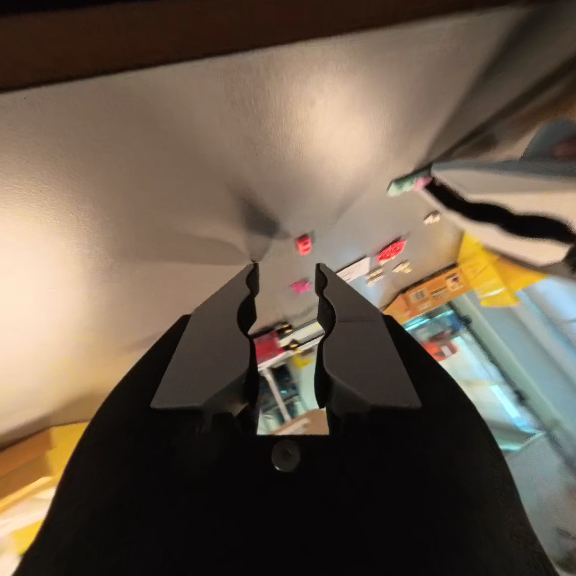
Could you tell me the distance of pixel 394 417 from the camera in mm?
61

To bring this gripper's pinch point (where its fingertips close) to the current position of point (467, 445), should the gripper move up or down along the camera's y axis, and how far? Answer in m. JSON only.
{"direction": "down", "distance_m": 0.049}

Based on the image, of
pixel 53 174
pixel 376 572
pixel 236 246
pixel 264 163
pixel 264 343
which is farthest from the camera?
pixel 264 343

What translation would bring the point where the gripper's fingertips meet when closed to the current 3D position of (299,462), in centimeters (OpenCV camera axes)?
(0.3, 4.9, -10.4)

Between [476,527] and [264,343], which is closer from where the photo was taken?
[476,527]

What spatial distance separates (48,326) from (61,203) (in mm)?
84

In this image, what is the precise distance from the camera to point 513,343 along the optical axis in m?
2.892

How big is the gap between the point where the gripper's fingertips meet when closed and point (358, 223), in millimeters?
60

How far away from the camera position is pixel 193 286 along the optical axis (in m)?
0.148

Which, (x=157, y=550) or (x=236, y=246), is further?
(x=236, y=246)

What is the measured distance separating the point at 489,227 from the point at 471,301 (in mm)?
3679

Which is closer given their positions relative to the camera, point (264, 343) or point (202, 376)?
point (202, 376)

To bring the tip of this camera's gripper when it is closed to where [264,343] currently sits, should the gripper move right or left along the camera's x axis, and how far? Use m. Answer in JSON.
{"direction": "left", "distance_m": 0.030}

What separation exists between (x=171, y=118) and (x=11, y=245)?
0.067 meters

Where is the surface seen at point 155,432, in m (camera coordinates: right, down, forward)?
(-0.032, 0.035, 0.058)

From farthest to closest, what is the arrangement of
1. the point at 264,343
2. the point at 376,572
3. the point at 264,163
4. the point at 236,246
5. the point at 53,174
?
the point at 264,343, the point at 236,246, the point at 264,163, the point at 53,174, the point at 376,572

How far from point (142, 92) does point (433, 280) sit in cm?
57.8

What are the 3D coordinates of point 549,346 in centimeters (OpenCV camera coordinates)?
(304.2, 68.0, 281.5)

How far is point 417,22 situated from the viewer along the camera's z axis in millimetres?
71

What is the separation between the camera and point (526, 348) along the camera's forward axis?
9.437ft

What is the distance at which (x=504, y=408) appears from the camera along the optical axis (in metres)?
3.813

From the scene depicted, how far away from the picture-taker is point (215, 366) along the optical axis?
0.243 ft

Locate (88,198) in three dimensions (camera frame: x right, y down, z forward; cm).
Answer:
(-6.2, -2.8, 7.5)

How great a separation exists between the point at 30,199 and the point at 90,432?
0.066 metres

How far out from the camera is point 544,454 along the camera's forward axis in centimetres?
255.3

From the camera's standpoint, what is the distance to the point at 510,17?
0.269 ft

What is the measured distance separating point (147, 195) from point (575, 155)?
199mm
